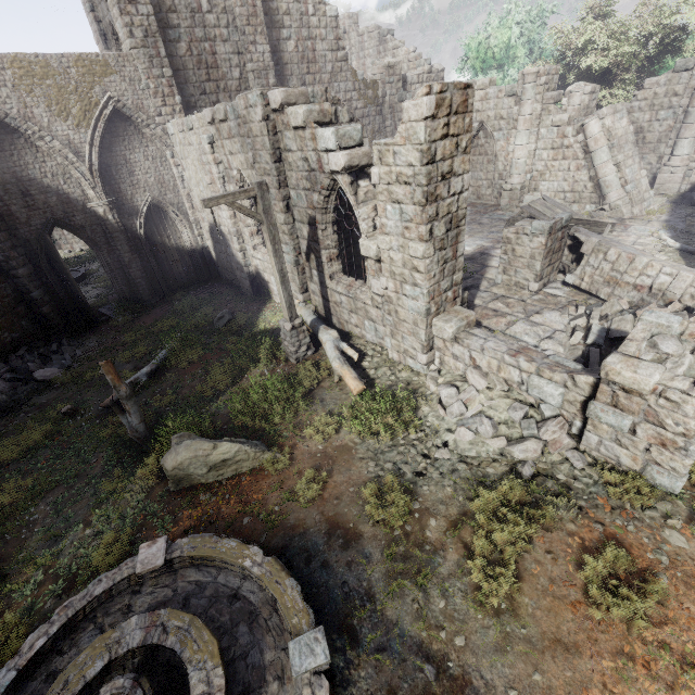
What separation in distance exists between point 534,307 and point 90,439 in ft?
40.9

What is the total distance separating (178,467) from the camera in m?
6.48

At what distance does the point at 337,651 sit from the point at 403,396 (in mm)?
4696

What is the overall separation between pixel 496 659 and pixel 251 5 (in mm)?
23608

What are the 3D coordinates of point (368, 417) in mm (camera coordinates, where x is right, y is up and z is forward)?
(435, -1438, 7133)

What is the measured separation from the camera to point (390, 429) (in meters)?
6.96

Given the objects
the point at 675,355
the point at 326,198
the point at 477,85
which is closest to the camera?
the point at 675,355

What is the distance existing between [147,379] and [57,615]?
7.06 meters

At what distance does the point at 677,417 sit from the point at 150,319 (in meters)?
17.5

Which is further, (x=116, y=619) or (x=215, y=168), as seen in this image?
(x=215, y=168)

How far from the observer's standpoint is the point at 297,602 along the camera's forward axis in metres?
4.38

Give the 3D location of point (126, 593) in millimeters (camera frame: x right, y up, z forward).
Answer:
(-3088, -3437, 4855)

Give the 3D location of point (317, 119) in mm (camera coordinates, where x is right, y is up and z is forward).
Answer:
(-730, 5565, 8500)

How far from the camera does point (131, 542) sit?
605cm

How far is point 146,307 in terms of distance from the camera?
17.2 m

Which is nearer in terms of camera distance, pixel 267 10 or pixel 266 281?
pixel 266 281

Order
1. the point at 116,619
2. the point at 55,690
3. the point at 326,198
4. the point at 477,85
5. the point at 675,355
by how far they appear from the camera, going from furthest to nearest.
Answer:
the point at 477,85
the point at 326,198
the point at 675,355
the point at 116,619
the point at 55,690

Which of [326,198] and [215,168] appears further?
[215,168]

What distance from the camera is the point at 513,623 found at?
13.8 ft

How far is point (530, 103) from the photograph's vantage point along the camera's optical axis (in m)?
16.4

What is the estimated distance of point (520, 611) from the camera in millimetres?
4281

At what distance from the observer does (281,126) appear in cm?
917

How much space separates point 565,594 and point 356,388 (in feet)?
15.6
